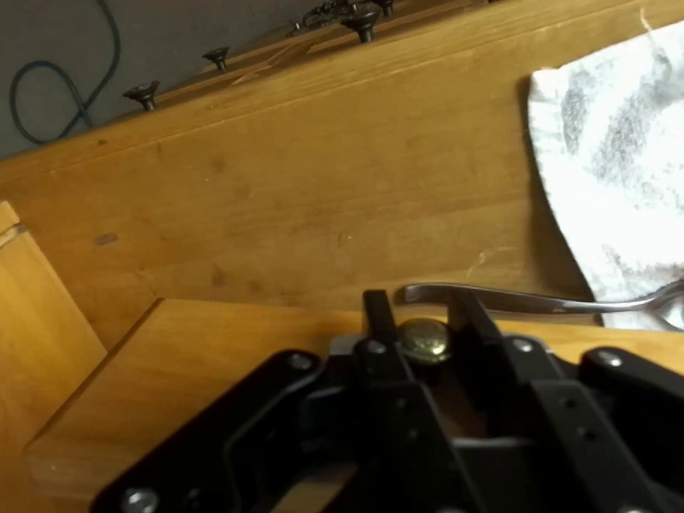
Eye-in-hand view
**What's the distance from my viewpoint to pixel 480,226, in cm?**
Approximately 30.6 cm

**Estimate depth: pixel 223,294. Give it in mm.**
Approximately 365 mm

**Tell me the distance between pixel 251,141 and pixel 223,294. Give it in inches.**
Approximately 4.5 in

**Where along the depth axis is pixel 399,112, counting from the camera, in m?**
Approximately 0.282 m

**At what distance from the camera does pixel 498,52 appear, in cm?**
Approximately 25.8 cm

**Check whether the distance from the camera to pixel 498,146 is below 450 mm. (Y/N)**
Y

